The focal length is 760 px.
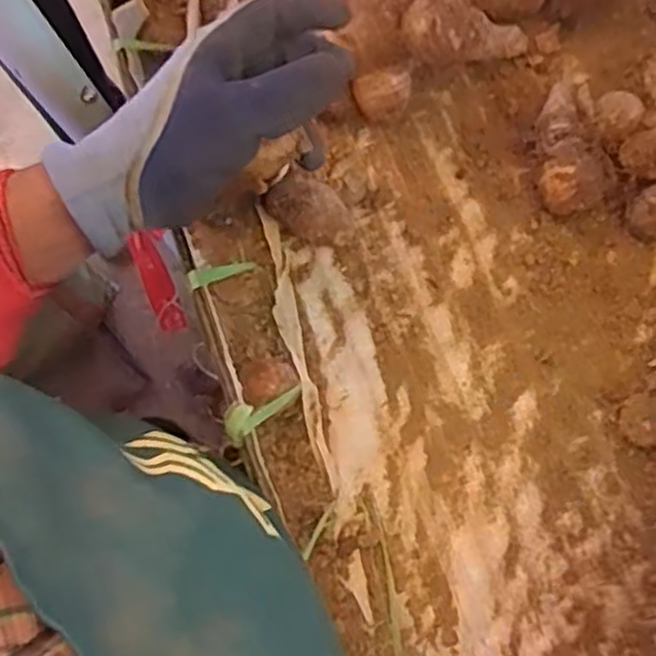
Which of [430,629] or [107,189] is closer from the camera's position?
[107,189]

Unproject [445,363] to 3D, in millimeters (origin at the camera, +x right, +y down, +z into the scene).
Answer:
(74, 22, 472)

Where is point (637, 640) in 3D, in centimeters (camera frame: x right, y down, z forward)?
(17.2, 17.4, 40.7)

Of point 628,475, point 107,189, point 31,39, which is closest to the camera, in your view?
point 107,189

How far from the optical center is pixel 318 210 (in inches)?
18.78

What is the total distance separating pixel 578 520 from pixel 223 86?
1.010 ft

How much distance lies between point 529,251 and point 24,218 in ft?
1.009

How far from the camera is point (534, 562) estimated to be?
425 millimetres

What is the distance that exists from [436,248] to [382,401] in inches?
4.43

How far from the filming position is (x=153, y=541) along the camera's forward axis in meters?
0.250

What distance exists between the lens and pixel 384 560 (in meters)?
0.426

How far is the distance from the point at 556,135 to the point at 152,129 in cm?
27.4

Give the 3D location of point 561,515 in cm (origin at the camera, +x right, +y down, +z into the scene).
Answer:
(13.8, 11.0, 43.5)

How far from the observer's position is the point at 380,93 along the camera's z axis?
0.505 meters

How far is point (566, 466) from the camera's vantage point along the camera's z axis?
446 millimetres

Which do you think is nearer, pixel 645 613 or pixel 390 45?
pixel 645 613

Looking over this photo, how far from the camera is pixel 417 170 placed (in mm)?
521

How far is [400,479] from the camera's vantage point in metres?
0.446

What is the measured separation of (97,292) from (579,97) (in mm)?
1010

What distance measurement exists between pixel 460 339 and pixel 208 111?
0.214 m

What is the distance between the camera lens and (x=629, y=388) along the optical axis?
460mm

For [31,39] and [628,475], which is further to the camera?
[628,475]

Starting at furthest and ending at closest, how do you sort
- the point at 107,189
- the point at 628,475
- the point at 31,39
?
the point at 628,475, the point at 31,39, the point at 107,189
